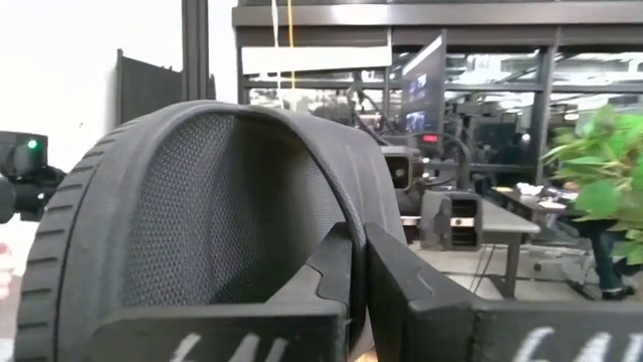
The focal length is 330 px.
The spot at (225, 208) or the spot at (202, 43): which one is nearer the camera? The spot at (225, 208)
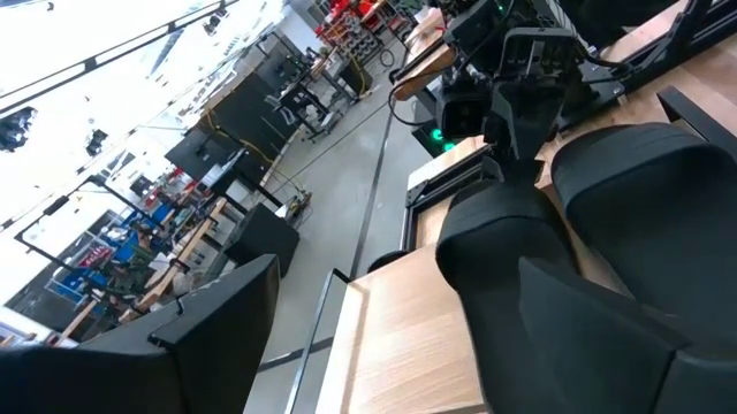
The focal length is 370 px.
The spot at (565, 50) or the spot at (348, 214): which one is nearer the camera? The spot at (565, 50)
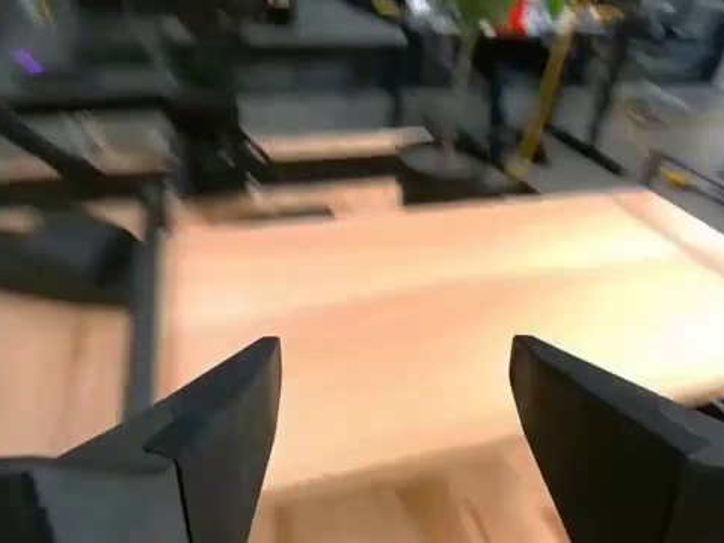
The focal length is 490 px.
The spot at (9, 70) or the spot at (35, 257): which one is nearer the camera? The spot at (35, 257)
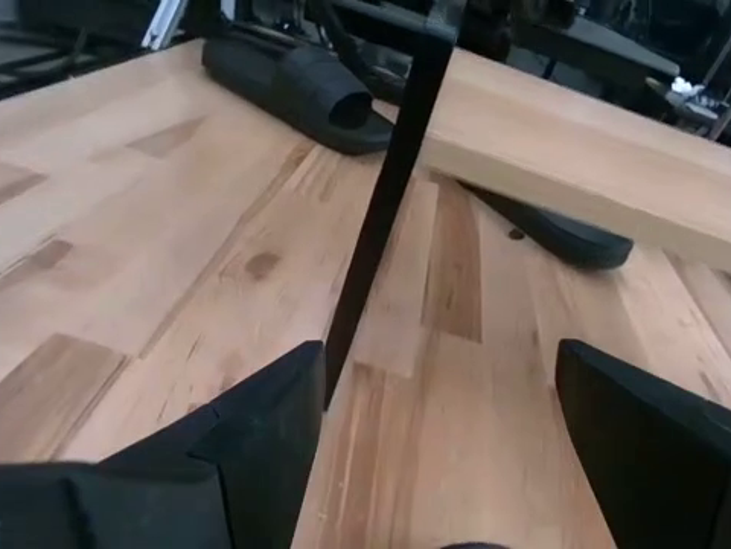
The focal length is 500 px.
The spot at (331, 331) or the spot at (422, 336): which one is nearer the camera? The spot at (331, 331)
